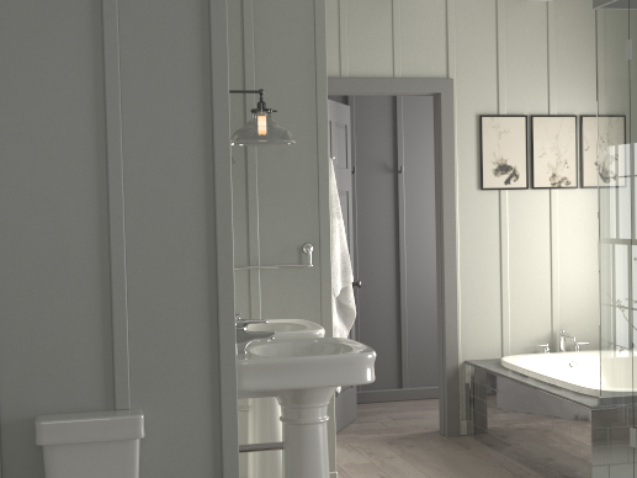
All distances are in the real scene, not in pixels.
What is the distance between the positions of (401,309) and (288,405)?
159 inches

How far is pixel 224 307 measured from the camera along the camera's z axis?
3.55 meters

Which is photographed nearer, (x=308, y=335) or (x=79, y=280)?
(x=79, y=280)

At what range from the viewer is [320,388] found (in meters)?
3.95

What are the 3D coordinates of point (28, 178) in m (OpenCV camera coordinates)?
(-0.90, -0.19, 3.42)

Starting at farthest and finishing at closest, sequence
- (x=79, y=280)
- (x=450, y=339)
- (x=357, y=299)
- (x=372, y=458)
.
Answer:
(x=357, y=299), (x=450, y=339), (x=372, y=458), (x=79, y=280)

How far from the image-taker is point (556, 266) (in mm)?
6819

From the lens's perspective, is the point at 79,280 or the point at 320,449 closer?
the point at 79,280

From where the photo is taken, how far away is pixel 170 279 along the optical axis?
352 cm

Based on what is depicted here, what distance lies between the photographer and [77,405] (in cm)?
346

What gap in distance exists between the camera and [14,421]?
3422 millimetres

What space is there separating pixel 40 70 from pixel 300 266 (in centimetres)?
220

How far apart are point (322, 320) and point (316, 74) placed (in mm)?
1226

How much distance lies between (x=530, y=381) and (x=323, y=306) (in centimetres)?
127

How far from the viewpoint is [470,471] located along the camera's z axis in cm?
578

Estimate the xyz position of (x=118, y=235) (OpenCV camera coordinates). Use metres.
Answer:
(-0.63, -0.01, 3.47)

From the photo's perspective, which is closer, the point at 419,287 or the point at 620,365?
the point at 620,365

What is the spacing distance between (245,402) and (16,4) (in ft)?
8.39

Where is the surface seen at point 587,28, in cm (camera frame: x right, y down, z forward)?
(169, -132, 685)

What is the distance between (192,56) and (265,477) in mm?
2067

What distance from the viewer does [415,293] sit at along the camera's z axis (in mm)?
7997

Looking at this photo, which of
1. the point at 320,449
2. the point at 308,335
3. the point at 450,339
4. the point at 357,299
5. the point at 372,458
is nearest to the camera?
the point at 320,449

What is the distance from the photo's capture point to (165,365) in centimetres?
352
